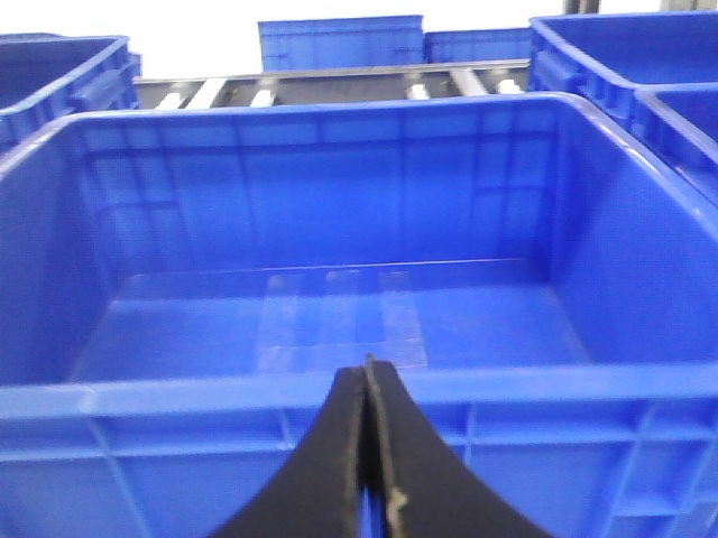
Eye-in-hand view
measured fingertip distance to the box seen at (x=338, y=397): 2 centimetres
